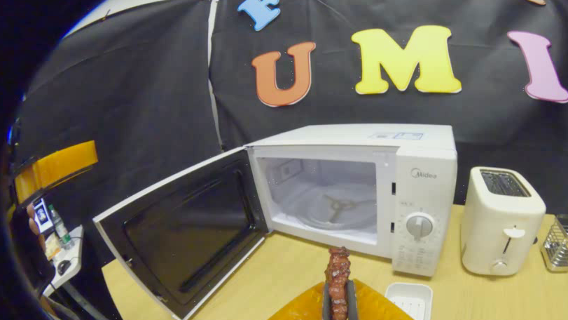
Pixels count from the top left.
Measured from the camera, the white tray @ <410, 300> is 9.2 inches away.
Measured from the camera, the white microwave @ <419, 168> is 9.9 inches away.
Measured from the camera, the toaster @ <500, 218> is 8.0 inches away.
